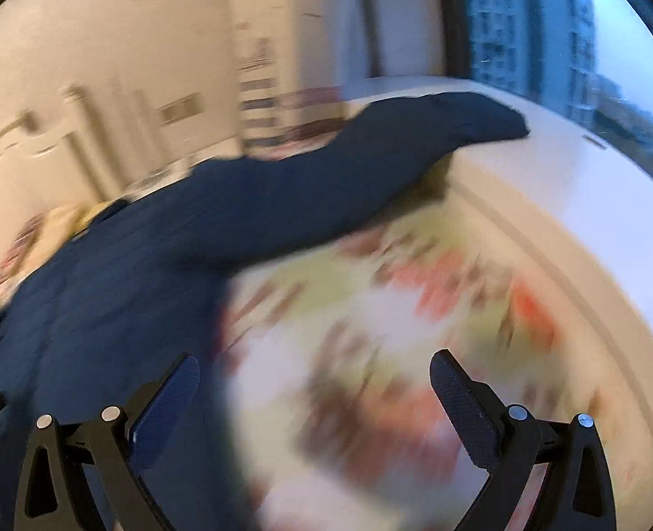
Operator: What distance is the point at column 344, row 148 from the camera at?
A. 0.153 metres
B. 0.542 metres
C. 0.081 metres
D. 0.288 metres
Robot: D. 0.288 metres
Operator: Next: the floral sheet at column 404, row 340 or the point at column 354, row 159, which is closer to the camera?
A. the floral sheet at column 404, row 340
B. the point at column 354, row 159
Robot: A. the floral sheet at column 404, row 340
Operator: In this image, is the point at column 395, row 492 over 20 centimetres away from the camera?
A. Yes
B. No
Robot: B. No
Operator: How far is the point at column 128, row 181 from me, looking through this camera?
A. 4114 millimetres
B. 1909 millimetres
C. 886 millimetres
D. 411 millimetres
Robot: C. 886 millimetres
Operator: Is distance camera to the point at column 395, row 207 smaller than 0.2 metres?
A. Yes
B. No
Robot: B. No
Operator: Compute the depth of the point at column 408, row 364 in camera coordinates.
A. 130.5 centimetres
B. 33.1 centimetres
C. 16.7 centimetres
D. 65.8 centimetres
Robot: C. 16.7 centimetres
